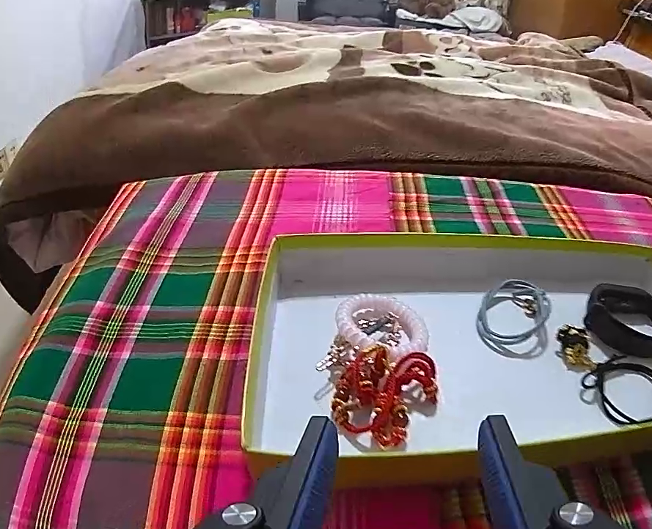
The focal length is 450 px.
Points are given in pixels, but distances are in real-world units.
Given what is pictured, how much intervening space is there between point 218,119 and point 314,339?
1.830 feet

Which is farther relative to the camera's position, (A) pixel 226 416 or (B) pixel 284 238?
(B) pixel 284 238

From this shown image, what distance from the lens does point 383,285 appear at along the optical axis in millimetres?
284

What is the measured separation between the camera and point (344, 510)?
0.551 ft

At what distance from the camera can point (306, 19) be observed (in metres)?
2.305

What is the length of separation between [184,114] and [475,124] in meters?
0.495

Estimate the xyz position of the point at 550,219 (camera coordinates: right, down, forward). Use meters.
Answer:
(0.193, -0.043, 0.358)

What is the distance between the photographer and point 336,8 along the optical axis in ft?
7.641

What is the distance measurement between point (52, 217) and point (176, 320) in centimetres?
68.5

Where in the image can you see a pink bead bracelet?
[376, 319]

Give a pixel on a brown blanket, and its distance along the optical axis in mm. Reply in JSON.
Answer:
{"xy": [381, 107], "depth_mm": 758}

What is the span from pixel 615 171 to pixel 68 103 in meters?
1.026

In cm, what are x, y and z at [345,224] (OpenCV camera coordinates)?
(1.5, -3.1, 34.8)

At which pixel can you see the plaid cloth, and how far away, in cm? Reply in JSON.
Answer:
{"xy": [138, 354], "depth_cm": 24.2}

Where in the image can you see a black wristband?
[628,323]

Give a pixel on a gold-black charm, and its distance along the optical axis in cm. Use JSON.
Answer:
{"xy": [575, 349], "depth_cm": 22.2}

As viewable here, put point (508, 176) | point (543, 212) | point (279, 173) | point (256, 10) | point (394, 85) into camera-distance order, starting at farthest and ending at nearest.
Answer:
point (256, 10), point (394, 85), point (508, 176), point (279, 173), point (543, 212)

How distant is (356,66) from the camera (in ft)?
3.216

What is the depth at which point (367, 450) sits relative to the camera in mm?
190

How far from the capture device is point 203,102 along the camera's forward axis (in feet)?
2.467

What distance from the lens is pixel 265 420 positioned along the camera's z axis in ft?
0.672

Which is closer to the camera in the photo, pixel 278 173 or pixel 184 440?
pixel 184 440
